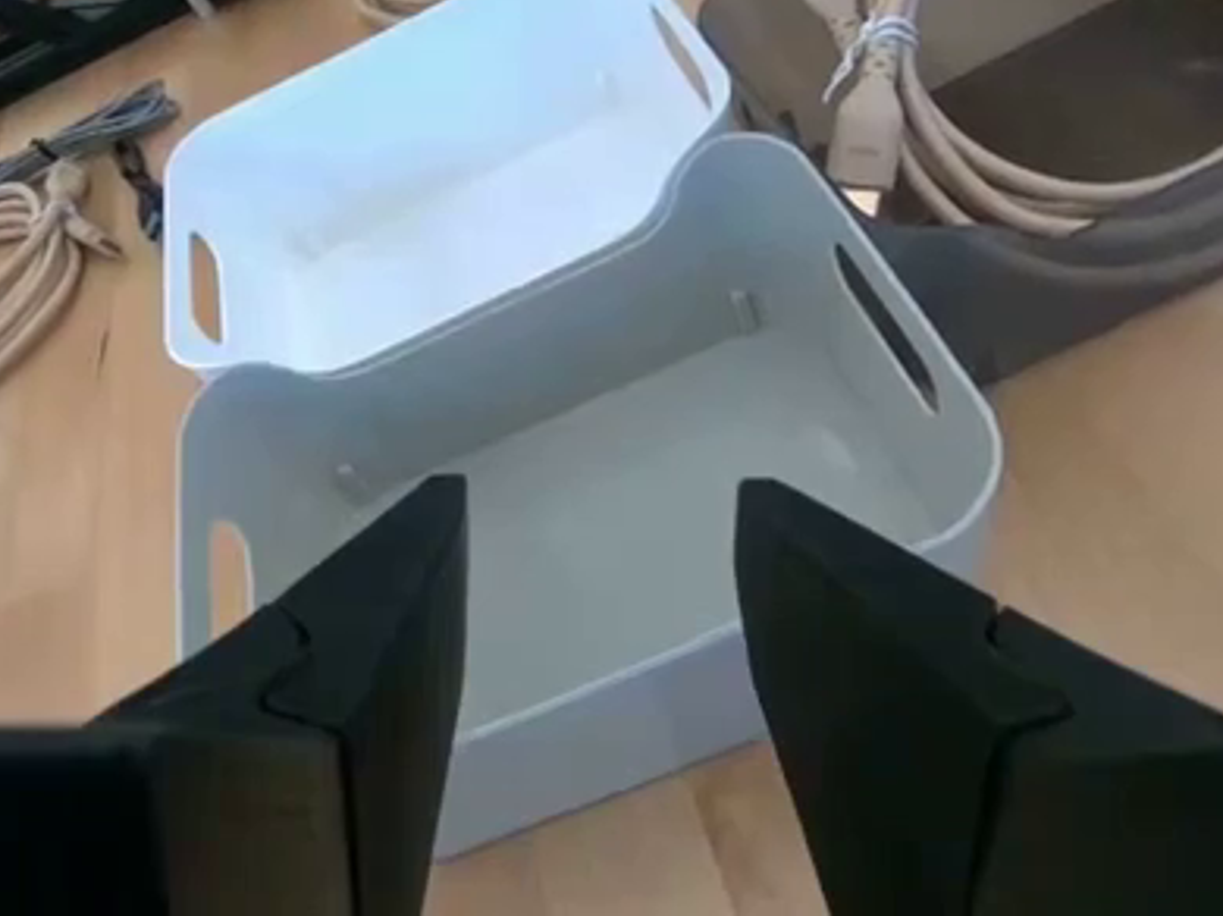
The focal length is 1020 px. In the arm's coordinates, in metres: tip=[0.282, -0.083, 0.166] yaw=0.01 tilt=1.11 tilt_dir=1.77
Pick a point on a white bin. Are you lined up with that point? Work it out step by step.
White bin: pixel (685, 368)
Spot straight below the gripper: (845, 904)
Gap right in the picture ≈ -0.018 m
Gap up in the picture ≈ 0.162 m
Picture right, in the arm's axes = (cos(yaw), sin(yaw)) = (cos(0.01), sin(0.01)) = (1.000, 0.010)
Picture up, in the arm's axes = (-sin(yaw), cos(yaw)) = (-0.010, 1.000)
Move = gap right · picture right + gap up · picture up = -0.018 · (1.000, 0.010) + 0.162 · (-0.010, 1.000) = (-0.020, 0.162) m
New position = tip + move = (0.282, -0.083) + (-0.020, 0.162) = (0.262, 0.079) m
Length of the move = √((-0.020)² + 0.162²) = 0.163 m
Lined up (within 0.02 m)? 0.163 ≥ 0.02, so no
